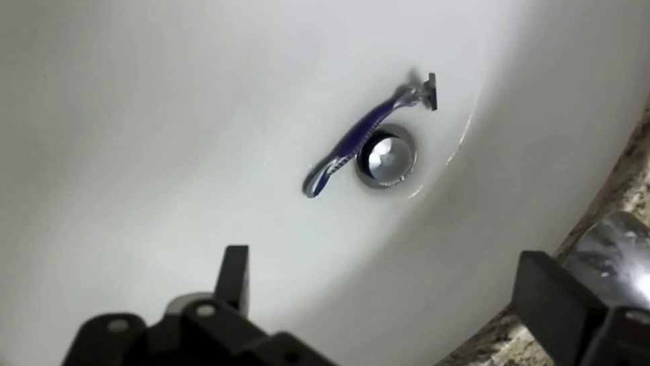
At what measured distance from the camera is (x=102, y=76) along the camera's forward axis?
28.3 centimetres

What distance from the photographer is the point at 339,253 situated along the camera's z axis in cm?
39.5

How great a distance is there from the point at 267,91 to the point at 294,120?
0.029 metres

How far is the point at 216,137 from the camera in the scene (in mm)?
331

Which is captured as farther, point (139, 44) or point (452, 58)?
point (452, 58)

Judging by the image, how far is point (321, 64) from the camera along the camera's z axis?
345 millimetres

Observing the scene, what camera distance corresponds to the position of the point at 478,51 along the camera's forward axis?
1.267 feet

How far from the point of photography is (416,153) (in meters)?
0.399

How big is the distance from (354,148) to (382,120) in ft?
0.100

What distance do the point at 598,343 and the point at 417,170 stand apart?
0.307m

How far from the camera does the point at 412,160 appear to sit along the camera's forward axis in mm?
399

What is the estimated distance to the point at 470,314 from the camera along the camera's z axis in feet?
1.074

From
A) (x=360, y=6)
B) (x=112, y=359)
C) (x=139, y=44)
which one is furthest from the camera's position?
(x=360, y=6)

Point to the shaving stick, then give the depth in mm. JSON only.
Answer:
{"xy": [358, 135], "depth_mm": 366}

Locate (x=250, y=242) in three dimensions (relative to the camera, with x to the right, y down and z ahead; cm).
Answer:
(-5.6, 4.5, 36.2)

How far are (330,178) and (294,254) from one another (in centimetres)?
6.5

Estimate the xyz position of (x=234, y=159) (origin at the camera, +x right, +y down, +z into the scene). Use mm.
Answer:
(-64, -17, 341)

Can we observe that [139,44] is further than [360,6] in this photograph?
No
